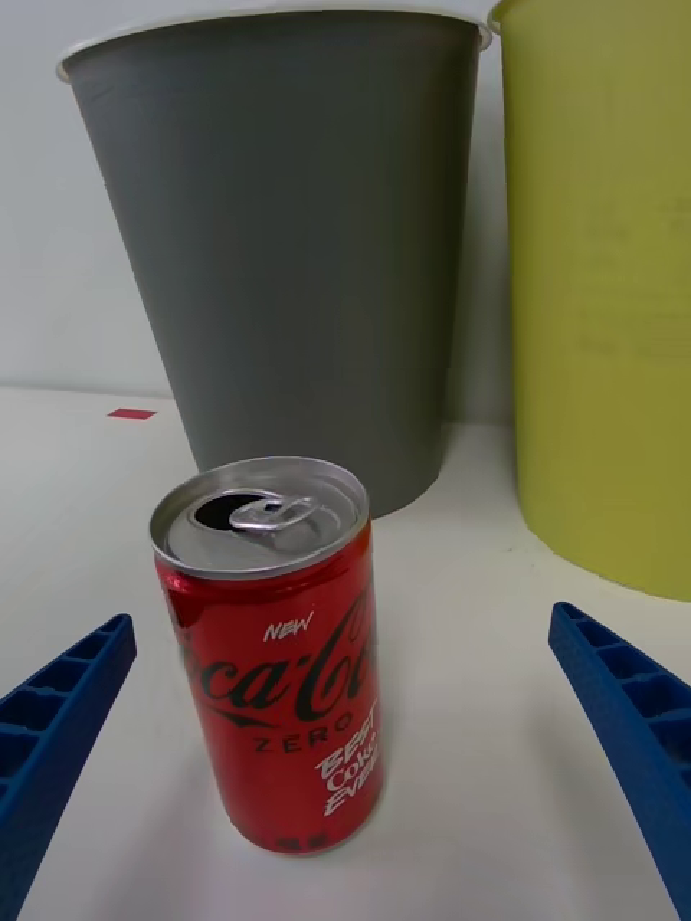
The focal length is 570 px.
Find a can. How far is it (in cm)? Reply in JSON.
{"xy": [272, 656], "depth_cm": 12.2}
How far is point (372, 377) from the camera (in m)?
0.278
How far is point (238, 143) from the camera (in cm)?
21.4
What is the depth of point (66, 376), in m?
0.579
